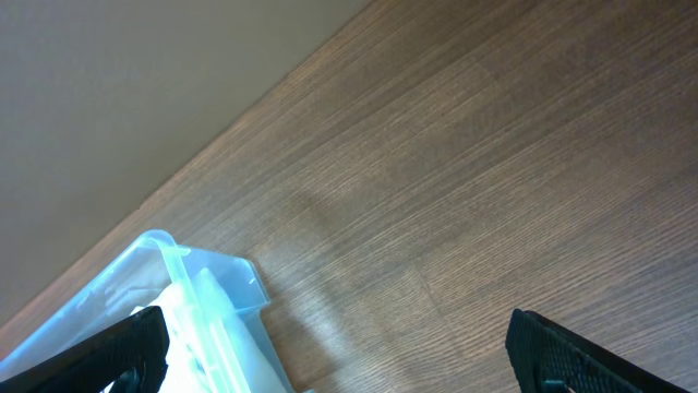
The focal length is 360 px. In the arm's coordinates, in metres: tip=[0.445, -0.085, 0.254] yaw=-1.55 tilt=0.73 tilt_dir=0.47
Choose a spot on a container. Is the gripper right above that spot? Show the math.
Container: pixel (202, 284)
Going straight down, the gripper lands at: (449, 287)
Error right in the picture ≈ -0.199 m
Error up in the picture ≈ 0.003 m
Picture right, in the arm's axes = (cos(yaw), sin(yaw)) = (cos(-1.55), sin(-1.55)) = (0.021, -1.000)
Picture up, in the arm's axes = (-sin(yaw), cos(yaw)) = (1.000, 0.021)
Move = error right × picture right + error up × picture up = -0.199 × (0.021, -1.000) + 0.003 × (1.000, 0.021) = (-0.001, 0.199) m
Target = tip + move = (0.445, -0.085) + (-0.001, 0.199) = (0.444, 0.114) m
Distance to move = √((-0.001)² + 0.199²) = 0.199 m
Lined up (within 0.02 m)? 0.199 ≥ 0.02, so no
